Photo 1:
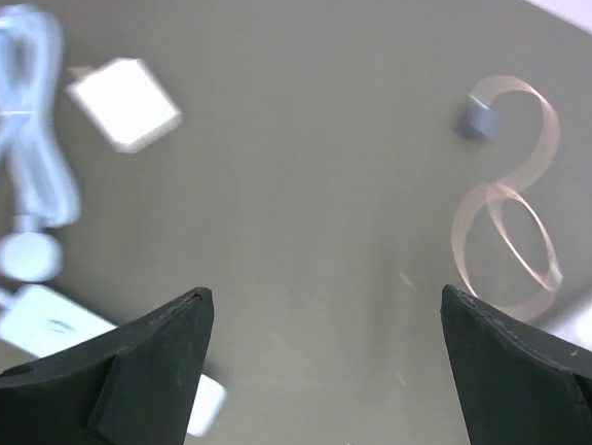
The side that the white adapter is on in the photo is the left.
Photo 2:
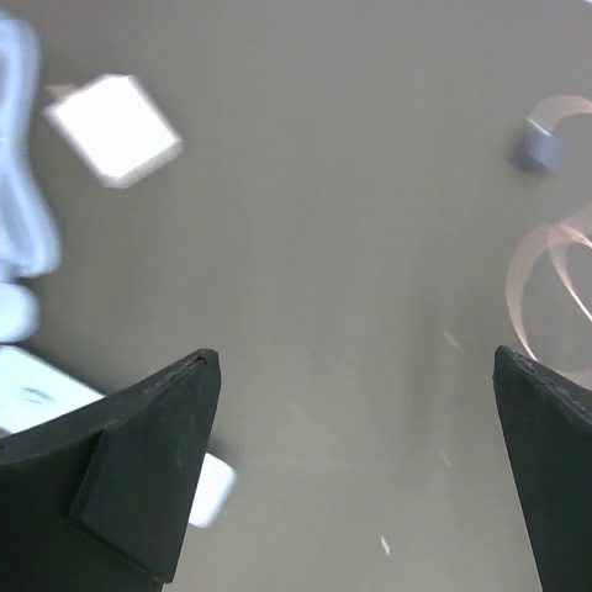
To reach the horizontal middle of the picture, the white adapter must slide right.
